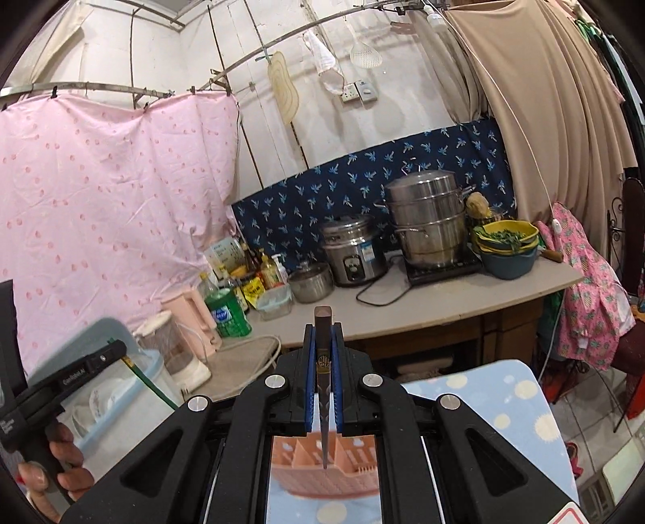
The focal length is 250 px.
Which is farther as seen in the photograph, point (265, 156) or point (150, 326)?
point (265, 156)

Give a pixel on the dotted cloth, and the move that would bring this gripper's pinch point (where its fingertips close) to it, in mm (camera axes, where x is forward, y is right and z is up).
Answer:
(496, 407), offset (208, 325, -223)

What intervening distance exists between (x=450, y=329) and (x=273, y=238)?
3.259 ft

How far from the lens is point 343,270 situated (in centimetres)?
98.5

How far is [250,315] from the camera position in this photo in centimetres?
108.6

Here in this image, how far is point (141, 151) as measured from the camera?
75.2 cm

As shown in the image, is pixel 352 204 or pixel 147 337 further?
pixel 352 204

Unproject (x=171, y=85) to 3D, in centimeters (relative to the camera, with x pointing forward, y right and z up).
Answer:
(89.4, -84.3, 102.4)

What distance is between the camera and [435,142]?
3.100 feet

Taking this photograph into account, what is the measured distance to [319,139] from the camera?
3.815ft

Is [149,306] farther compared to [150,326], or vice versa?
[149,306]

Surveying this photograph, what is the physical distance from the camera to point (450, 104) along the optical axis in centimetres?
91.5

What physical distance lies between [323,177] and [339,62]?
67.4cm

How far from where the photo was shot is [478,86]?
0.735 metres

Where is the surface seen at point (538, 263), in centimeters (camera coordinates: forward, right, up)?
(65.2, 77.1, 2.9)

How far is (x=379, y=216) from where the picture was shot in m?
1.147

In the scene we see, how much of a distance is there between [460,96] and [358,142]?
0.584 metres

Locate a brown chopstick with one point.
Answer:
(323, 383)

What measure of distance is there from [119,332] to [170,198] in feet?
2.195
